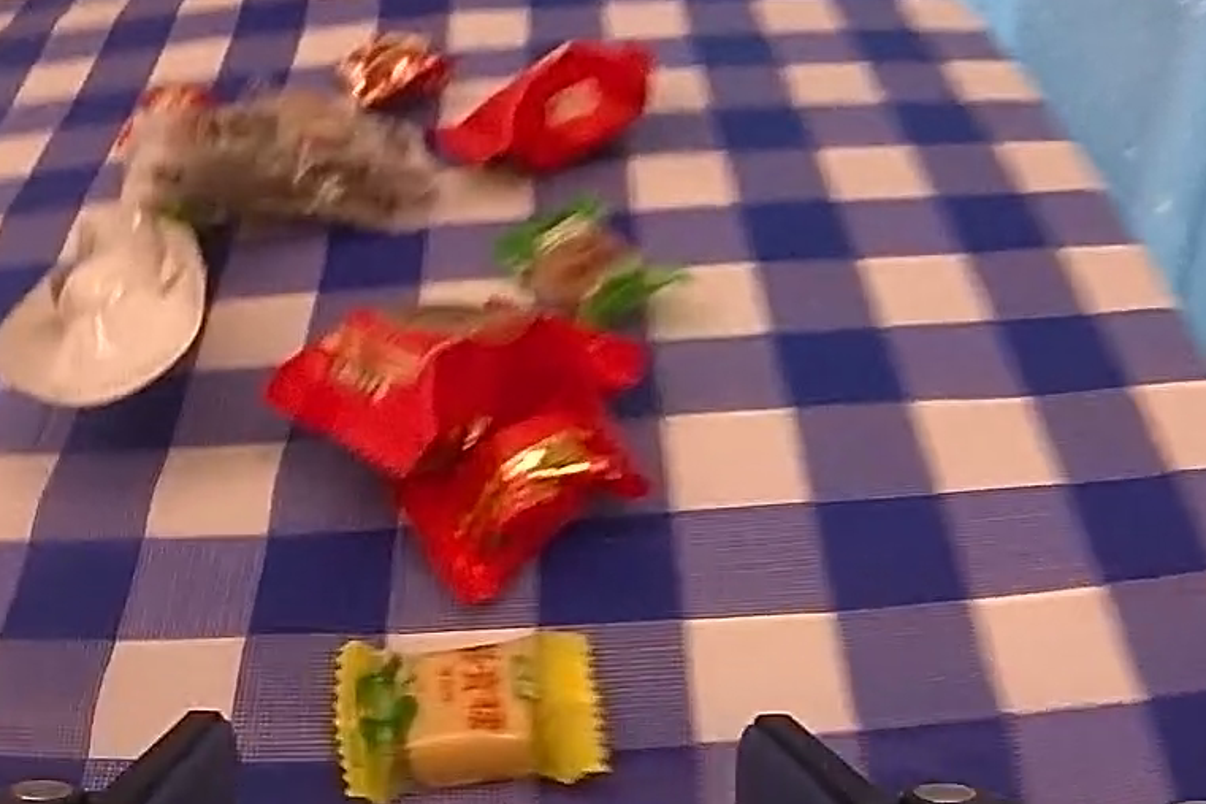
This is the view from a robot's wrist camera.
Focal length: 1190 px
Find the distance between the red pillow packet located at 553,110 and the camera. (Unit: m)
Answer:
0.326 m.
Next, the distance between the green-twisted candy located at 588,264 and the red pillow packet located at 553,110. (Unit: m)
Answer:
0.070 m.
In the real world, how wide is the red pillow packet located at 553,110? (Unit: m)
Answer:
0.031 m.
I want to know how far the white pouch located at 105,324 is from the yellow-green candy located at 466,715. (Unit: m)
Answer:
0.130 m.
